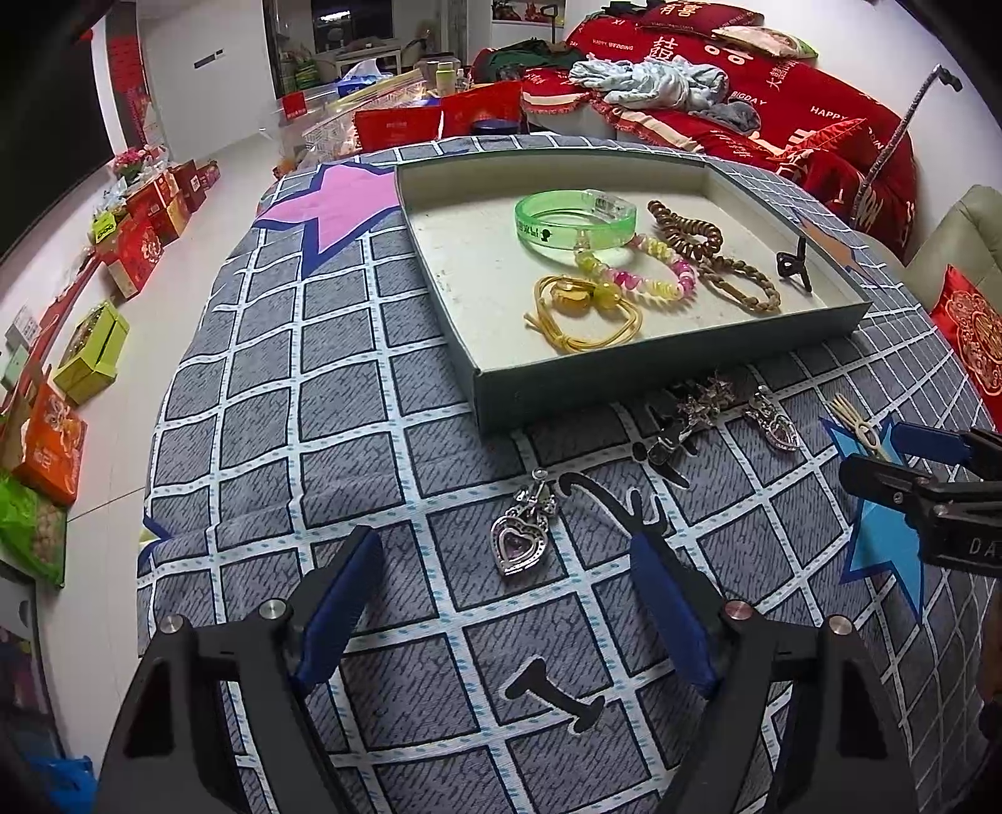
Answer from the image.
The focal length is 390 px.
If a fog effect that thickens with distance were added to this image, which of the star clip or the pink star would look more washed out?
The pink star.
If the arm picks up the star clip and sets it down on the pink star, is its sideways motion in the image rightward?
No.
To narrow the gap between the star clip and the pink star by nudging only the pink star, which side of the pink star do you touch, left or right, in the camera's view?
Left.
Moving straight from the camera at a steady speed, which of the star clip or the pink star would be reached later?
The pink star.
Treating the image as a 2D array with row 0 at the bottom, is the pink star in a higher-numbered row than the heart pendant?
Yes.
